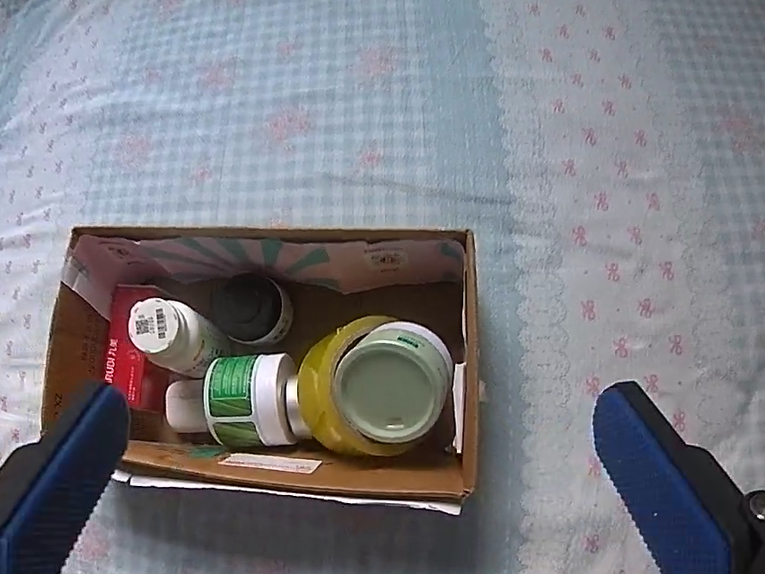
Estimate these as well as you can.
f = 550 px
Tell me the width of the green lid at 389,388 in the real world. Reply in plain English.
roughly 6.7 centimeters

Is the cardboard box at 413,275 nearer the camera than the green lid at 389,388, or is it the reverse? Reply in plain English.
The green lid is closest.

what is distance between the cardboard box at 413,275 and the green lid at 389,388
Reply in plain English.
Around 11.0 centimeters, point to point.

